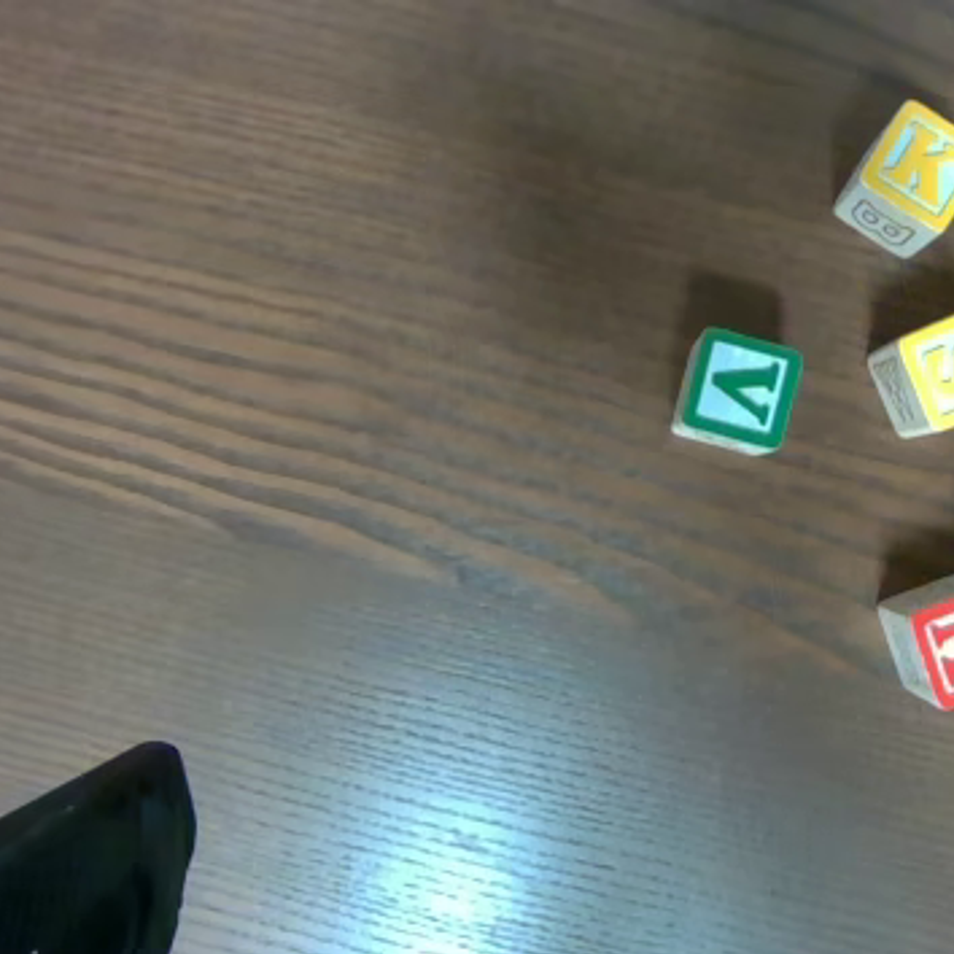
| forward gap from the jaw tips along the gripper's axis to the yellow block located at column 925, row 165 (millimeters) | 206 |
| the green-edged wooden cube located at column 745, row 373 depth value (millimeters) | 257 |
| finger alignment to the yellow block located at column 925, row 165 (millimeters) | 96 right, then 44 up |
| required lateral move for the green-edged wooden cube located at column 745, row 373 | right |
